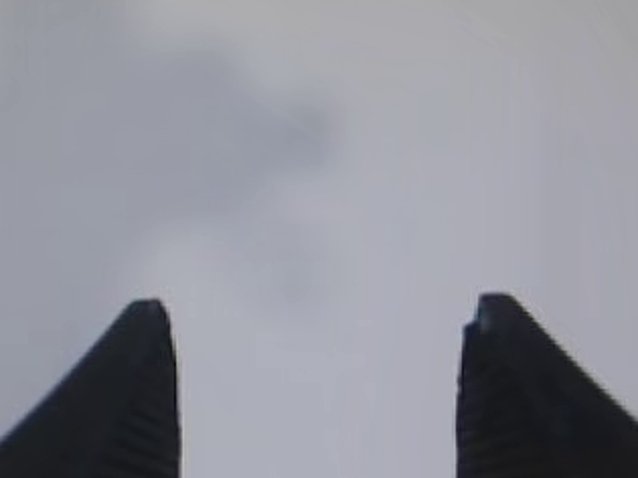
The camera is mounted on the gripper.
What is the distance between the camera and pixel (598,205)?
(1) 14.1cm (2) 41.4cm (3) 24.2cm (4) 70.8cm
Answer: 2
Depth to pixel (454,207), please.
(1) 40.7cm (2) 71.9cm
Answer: 1
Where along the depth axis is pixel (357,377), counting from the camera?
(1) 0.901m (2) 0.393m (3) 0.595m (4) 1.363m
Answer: 2
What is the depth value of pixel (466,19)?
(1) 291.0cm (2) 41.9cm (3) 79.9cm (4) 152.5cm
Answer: 2
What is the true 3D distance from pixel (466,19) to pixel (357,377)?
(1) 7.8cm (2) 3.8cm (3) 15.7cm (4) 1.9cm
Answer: 3
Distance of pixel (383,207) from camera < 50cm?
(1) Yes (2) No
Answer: 1
